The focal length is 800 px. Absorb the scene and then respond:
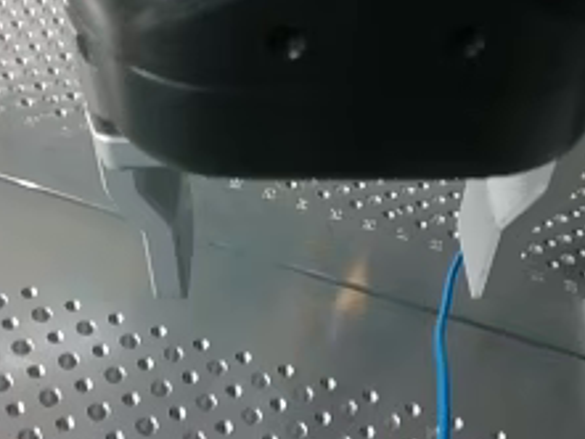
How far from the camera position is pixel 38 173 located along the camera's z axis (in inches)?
16.48

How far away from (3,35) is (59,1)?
66mm

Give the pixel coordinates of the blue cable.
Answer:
(446, 413)

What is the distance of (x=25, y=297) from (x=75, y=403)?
6.1 cm

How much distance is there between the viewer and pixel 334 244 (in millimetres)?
438

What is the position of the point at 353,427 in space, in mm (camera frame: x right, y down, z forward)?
(26, 90, 346)

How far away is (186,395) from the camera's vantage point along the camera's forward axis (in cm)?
33.6

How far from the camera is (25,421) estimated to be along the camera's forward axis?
0.31 m

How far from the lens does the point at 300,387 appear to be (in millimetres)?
354

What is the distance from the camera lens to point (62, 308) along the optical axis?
35.4cm

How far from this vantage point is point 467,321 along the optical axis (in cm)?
41.8

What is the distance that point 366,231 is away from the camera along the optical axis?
453mm

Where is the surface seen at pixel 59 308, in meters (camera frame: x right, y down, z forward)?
(-0.103, 0.039, 0.353)

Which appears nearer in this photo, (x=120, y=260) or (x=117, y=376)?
(x=117, y=376)

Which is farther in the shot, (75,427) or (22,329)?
(22,329)

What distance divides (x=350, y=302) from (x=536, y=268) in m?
0.13

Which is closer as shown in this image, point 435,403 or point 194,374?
point 194,374

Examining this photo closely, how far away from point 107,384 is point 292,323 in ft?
0.31
